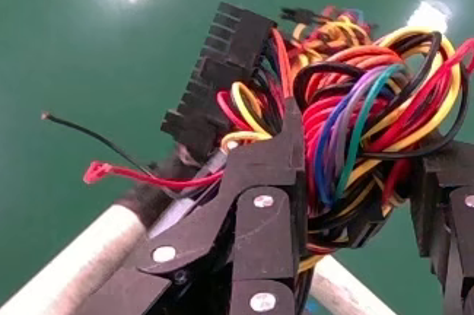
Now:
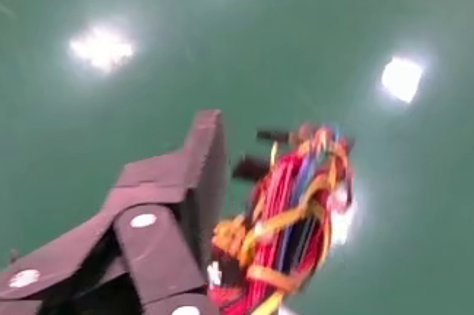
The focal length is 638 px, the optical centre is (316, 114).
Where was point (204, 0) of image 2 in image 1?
out of view
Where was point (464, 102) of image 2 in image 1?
out of view
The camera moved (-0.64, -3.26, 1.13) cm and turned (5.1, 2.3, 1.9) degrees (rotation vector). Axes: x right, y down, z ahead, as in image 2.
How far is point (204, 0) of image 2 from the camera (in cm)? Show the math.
Same point in image 1: out of view, so can't triangulate
Depth by eye ~ 199.6 cm
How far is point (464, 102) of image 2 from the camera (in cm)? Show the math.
Same point in image 1: out of view, so can't triangulate
Depth by eye ~ 247.5 cm
